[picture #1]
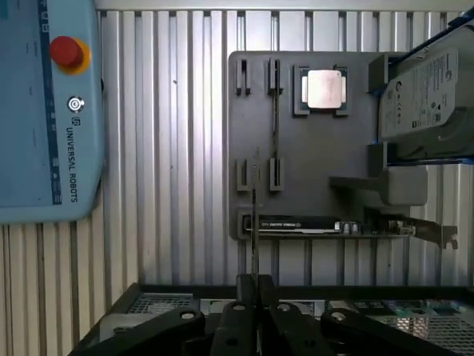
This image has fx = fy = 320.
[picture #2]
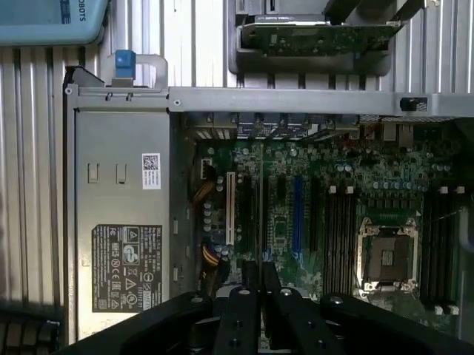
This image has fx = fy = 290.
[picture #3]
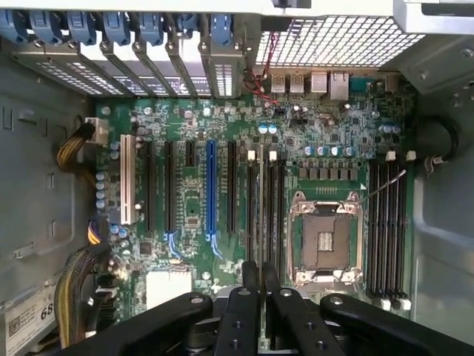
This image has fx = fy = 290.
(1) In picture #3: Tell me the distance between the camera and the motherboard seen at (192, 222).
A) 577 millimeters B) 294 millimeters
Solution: B)
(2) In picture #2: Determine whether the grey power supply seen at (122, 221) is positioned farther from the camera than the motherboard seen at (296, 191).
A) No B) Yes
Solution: A)
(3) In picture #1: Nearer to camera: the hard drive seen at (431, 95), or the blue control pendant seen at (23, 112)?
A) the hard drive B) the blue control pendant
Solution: A)
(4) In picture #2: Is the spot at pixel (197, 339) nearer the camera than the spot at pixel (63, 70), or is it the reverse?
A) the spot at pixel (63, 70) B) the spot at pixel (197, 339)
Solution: B)
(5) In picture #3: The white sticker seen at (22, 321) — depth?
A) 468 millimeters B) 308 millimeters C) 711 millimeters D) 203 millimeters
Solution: D)
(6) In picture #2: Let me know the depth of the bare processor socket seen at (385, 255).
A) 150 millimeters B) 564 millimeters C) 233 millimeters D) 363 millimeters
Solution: D)
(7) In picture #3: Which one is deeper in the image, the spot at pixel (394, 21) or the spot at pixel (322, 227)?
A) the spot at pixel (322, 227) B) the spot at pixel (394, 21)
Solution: A)
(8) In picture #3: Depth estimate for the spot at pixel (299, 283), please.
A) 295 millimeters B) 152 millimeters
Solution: A)
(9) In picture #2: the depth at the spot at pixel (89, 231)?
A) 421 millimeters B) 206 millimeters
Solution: B)
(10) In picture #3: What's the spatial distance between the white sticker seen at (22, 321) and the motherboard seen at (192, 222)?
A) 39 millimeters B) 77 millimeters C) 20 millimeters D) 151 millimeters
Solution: D)
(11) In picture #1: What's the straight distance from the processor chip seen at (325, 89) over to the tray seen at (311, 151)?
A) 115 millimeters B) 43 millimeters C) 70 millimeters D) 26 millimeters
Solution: C)
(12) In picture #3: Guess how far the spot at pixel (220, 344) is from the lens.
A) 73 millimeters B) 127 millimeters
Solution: A)
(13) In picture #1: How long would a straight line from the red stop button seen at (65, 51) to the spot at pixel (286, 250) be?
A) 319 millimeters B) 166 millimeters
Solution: A)
